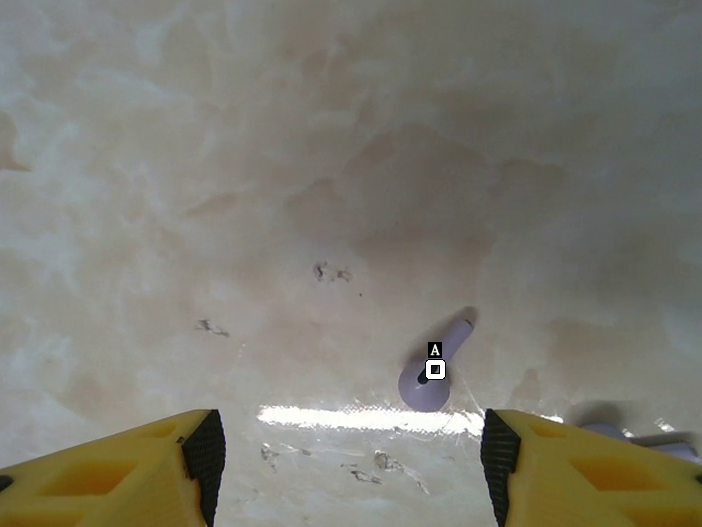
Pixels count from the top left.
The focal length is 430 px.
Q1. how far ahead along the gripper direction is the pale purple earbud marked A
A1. About 3.4 cm.

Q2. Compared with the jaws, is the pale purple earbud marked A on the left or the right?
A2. It's right for the pale purple earbud marked A.

